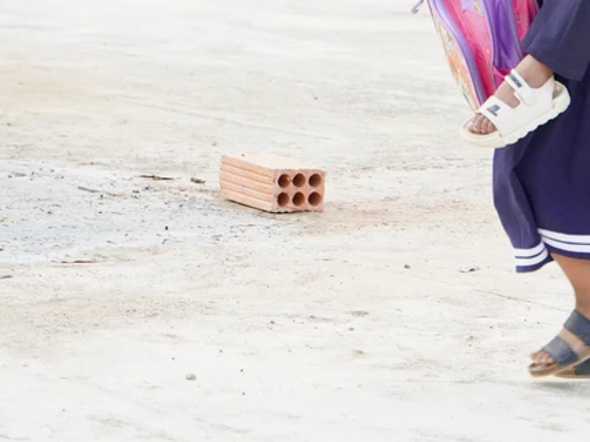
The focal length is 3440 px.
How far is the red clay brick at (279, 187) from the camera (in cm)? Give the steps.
Edges: (219, 179), (325, 189)
True size ≈ 29.4 cm
Size in pixels = √((325 - 219)² + (189 - 179)²) = 106 px
Depth = focal length · true size / size in pixels = 3440 · 29.4 / 106 = 954.1 cm
